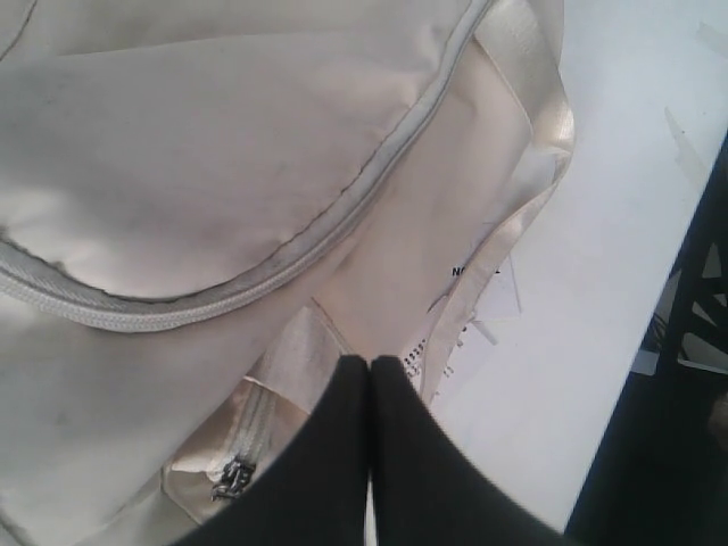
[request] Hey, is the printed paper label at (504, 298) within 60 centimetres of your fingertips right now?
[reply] yes
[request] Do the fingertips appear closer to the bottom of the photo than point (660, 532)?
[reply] no
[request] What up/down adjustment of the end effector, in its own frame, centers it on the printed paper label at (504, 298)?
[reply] down by 9.0 centimetres
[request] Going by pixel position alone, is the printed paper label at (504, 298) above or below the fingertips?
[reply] above
